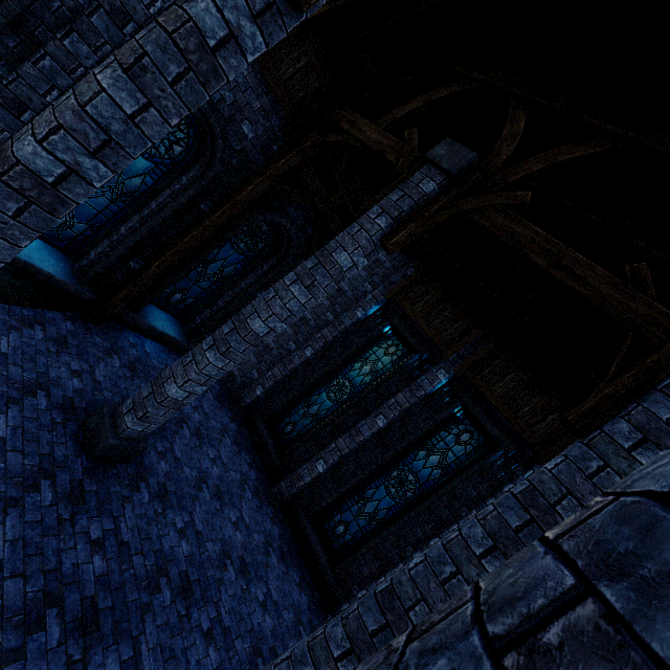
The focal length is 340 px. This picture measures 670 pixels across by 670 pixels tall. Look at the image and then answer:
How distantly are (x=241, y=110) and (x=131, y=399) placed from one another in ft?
18.0

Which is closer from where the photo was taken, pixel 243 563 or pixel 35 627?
pixel 35 627

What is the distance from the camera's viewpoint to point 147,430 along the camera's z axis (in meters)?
5.39

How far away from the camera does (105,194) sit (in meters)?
6.41

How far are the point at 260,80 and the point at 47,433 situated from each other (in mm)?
6745

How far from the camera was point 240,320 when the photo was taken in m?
5.15

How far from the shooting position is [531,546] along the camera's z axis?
0.86m

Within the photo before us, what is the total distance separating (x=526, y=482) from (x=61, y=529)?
5.39 metres

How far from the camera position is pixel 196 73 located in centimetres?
261

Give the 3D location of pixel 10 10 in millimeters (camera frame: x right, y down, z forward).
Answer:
(-3903, -3903, 4035)

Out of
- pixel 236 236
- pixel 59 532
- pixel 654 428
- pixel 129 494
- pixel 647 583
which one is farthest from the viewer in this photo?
pixel 236 236

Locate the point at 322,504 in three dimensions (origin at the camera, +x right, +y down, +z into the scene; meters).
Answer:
(-0.30, 4.25, 8.41)

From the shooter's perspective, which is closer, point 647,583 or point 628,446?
point 647,583

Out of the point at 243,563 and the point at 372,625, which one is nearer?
the point at 372,625

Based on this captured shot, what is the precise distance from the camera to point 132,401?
5281 mm

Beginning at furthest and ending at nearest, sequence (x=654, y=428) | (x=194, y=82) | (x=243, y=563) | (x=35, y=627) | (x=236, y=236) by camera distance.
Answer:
(x=236, y=236)
(x=243, y=563)
(x=35, y=627)
(x=654, y=428)
(x=194, y=82)

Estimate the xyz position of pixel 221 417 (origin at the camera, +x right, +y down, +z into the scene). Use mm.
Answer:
(-3176, 2298, 9367)

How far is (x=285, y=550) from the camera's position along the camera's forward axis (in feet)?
25.7

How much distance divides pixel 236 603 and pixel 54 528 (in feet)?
10.5

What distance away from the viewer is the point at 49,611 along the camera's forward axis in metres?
3.54

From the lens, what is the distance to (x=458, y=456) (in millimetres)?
8078

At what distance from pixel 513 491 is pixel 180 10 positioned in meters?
4.84

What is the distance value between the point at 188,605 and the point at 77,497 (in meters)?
2.24
